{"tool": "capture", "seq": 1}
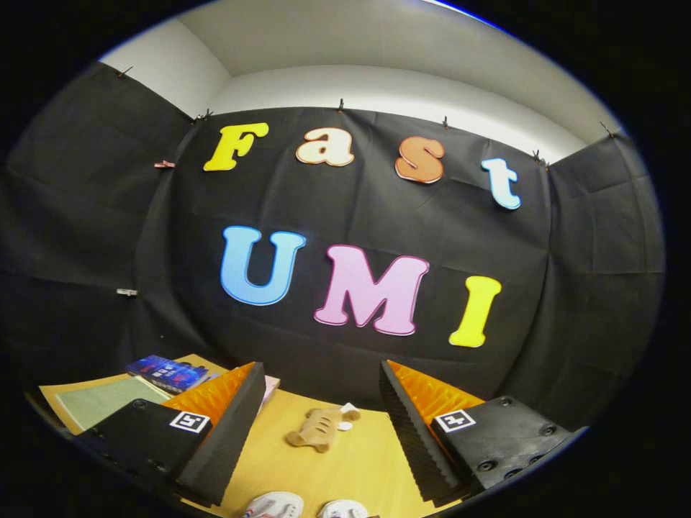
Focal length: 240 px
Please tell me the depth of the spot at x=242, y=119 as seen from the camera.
95.4 centimeters

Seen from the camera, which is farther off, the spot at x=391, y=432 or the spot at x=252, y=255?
The spot at x=252, y=255

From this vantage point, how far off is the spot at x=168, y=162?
90.1 centimeters

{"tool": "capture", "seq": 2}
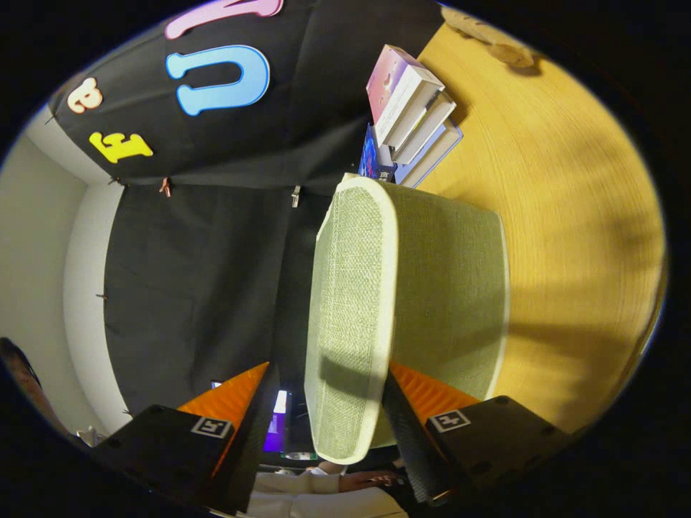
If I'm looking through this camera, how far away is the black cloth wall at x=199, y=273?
93.9 centimeters

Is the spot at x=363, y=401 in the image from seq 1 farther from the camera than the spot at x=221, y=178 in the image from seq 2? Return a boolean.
False

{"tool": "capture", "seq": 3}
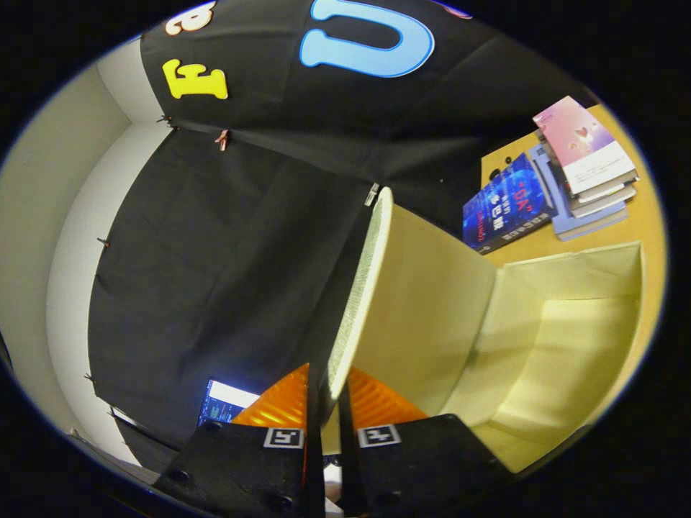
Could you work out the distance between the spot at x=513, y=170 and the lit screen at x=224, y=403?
115.9 centimeters

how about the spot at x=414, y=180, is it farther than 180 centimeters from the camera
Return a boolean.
False

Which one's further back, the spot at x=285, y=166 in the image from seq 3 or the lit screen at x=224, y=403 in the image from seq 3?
The spot at x=285, y=166 in the image from seq 3

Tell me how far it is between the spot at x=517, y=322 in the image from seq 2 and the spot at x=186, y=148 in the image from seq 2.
114.4 centimeters

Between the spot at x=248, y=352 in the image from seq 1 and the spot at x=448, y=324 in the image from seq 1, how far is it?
76.6 centimeters

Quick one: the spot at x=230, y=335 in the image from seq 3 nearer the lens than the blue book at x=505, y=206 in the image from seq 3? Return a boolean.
False

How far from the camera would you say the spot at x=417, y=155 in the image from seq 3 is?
73.5 centimeters

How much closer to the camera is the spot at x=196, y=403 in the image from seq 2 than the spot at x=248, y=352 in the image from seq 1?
72.7 centimeters

